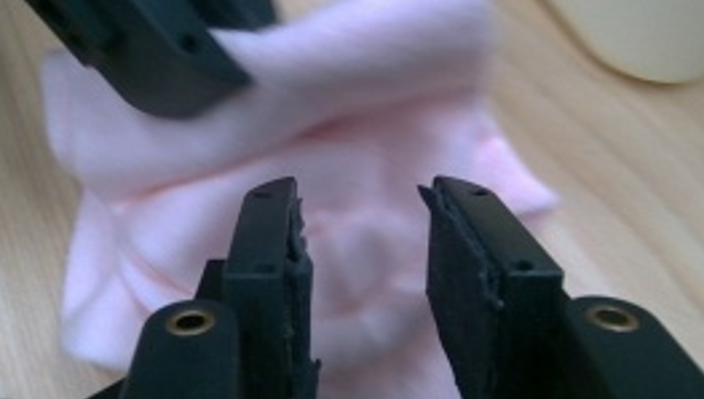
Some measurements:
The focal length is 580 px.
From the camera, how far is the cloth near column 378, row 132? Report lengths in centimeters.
That's 10.8 cm.
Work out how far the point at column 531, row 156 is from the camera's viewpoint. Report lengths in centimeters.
Around 15.7 cm.
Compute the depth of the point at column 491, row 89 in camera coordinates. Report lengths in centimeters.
Around 16.5 cm.
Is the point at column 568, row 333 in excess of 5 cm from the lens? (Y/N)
Y
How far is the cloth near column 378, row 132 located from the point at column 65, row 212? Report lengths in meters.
0.076 m
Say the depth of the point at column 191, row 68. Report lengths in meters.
0.084 m.
